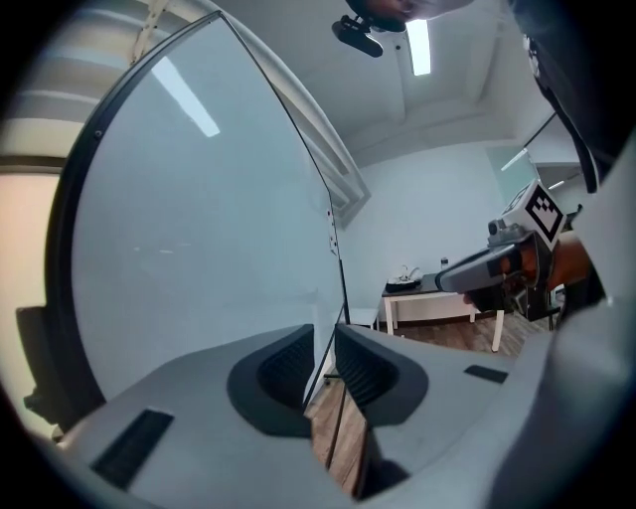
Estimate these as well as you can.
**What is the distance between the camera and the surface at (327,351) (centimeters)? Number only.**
50.3

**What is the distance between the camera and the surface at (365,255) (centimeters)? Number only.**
213.4

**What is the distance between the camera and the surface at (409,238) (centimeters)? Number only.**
184.1

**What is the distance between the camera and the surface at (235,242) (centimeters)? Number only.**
17.8

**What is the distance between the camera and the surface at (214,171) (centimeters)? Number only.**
14.8

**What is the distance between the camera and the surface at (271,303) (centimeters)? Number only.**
23.7

